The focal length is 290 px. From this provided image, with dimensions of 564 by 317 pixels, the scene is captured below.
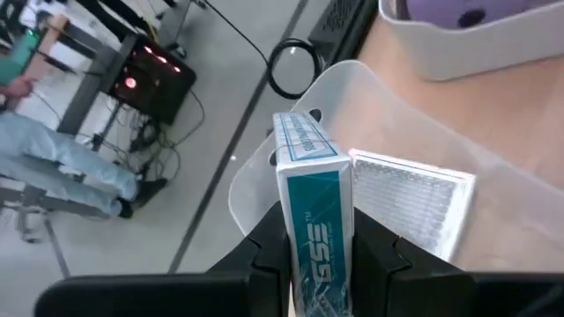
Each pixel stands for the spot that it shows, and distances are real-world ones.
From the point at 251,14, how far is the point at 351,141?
207.9 cm

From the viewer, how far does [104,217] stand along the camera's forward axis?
2.257 metres

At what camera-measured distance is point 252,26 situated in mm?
1976

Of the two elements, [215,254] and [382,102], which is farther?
[215,254]

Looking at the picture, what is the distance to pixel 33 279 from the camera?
263.6 centimetres

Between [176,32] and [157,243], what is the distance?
5.664ft

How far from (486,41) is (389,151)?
98 mm

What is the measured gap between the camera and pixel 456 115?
0.710 feet

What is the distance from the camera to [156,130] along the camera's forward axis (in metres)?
2.231

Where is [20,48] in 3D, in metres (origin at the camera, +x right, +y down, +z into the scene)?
(-1.544, -0.659, 1.657)

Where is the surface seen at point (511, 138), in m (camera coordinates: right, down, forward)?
(0.153, -0.015, 0.191)

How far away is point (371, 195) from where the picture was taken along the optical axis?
0.227 m

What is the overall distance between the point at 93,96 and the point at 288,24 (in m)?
1.396

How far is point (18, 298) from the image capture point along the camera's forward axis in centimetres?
266.6

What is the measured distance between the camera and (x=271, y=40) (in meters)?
1.798

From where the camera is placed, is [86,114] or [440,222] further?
[86,114]

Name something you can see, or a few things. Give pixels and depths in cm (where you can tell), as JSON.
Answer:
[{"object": "clear bin", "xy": [414, 151]}, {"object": "white card", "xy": [407, 202], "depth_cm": 21.0}]

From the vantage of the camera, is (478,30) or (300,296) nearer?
(300,296)
